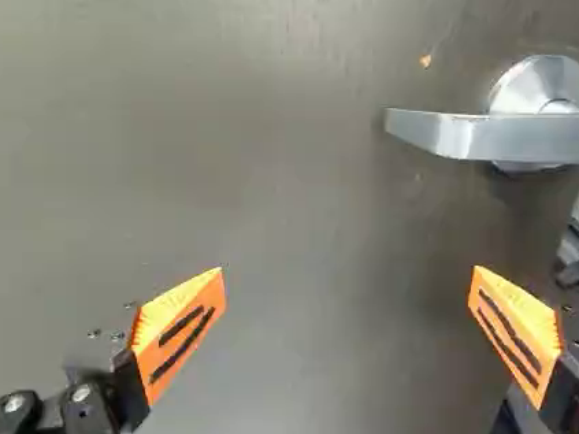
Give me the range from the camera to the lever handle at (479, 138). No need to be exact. 16cm
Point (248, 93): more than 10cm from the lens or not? Yes
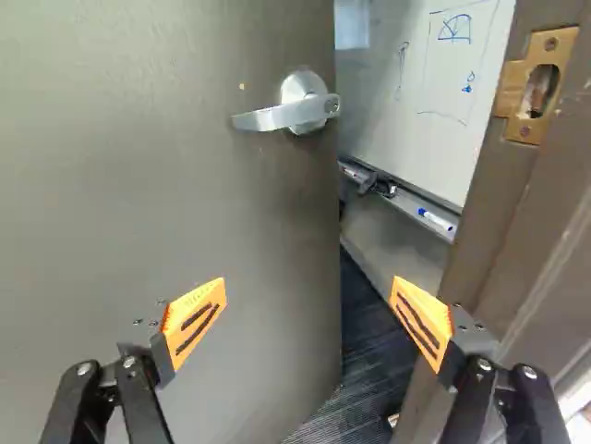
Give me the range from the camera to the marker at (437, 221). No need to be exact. 64cm
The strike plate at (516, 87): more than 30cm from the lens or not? No
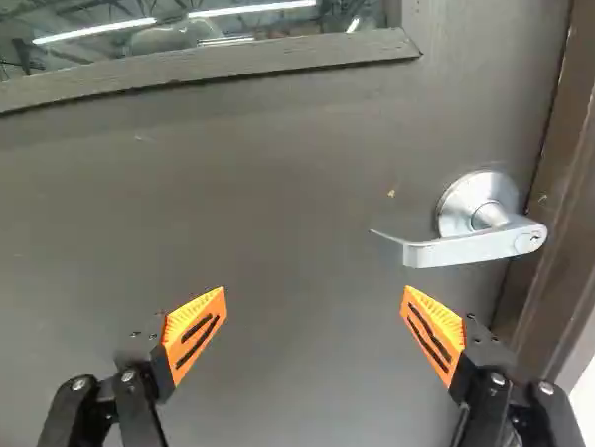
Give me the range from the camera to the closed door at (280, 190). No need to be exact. 23cm
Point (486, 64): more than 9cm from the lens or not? Yes
